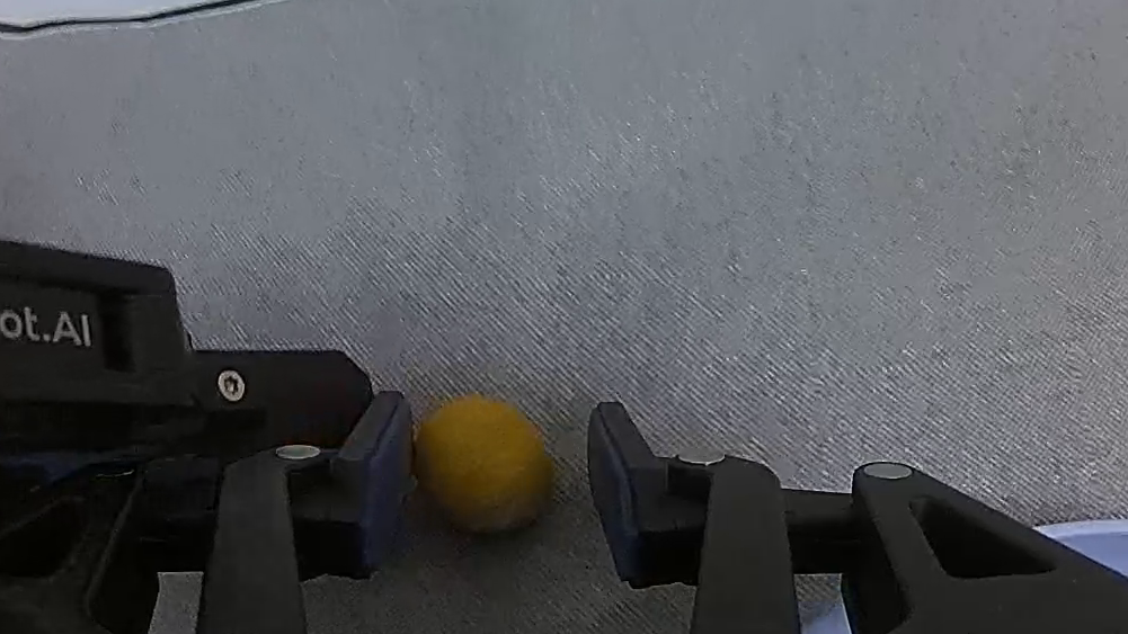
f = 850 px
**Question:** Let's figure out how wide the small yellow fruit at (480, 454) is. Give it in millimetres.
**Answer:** Looks like 24 millimetres.

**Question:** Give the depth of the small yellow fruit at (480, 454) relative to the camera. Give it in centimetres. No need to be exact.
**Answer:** Approximately 15 centimetres.

